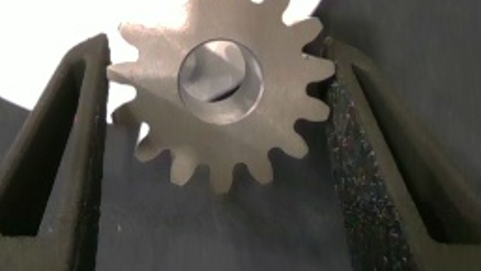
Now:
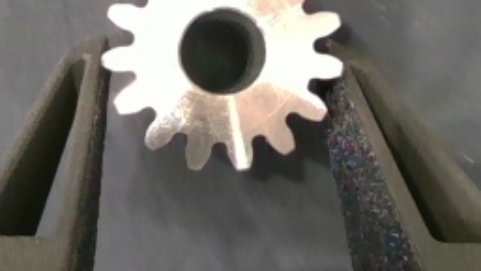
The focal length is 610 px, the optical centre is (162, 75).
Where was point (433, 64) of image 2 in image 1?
out of view
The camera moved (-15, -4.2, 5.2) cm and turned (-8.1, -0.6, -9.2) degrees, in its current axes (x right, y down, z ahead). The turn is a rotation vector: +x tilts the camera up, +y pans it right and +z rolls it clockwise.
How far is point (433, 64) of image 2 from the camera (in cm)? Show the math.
In image 1: out of view, so can't triangulate
Depth ≈ 13.2 cm
